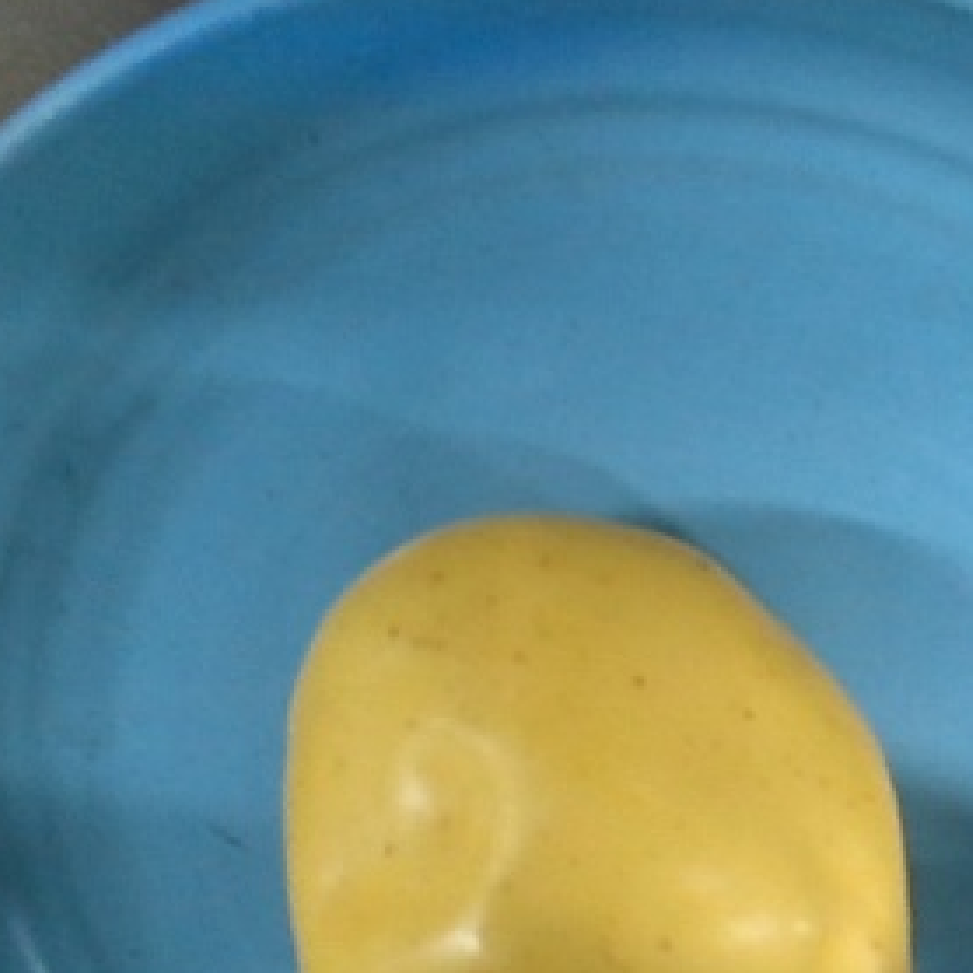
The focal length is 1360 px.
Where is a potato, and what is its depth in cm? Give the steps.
Position in the image: (600, 939)
Edges: (303, 967), (907, 933)
Span in pixels = sqrt((907 - 303)^2 + (967 - 933)^2) = 605 px
Physical span ≈ 5.7 cm
Depth = focal length * physical span / span in pixels = 1360 * 5.7 / 605 = 12.8 cm
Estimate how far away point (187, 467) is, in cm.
14.6
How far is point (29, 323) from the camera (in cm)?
13.4
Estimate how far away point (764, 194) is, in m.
0.13
